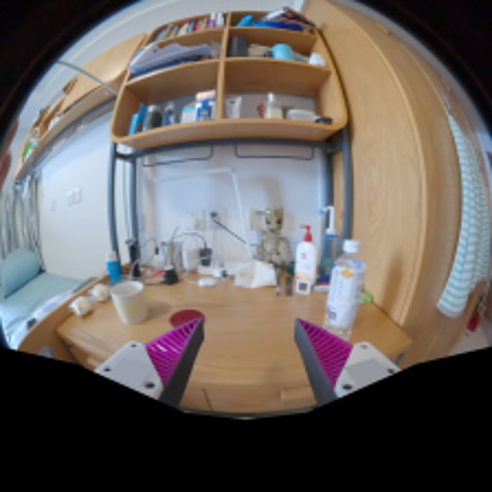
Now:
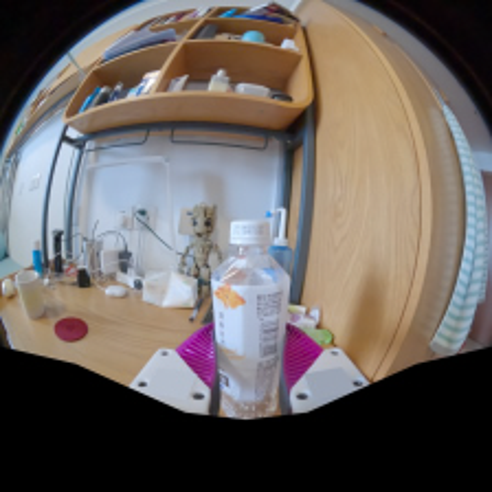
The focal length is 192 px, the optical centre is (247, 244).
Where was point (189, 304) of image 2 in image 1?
[273, 283]
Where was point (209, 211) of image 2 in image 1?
[279, 212]
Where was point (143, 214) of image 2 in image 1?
[214, 215]
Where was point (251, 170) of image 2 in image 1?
[300, 172]
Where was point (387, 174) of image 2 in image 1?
[402, 192]
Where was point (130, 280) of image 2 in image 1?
[215, 271]
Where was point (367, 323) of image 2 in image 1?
[392, 286]
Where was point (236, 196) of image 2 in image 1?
[290, 195]
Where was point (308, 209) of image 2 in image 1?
[350, 207]
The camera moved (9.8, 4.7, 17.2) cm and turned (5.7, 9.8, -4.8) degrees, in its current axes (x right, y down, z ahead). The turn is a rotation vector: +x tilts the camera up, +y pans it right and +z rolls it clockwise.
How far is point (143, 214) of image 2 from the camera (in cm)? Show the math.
Match in image 1: (214, 215)
Lens distortion: too large to triangulate
Depth ≈ 57.9 cm
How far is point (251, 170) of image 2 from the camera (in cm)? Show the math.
Match in image 1: (300, 172)
Lens distortion: too large to triangulate
Depth ≈ 62.9 cm
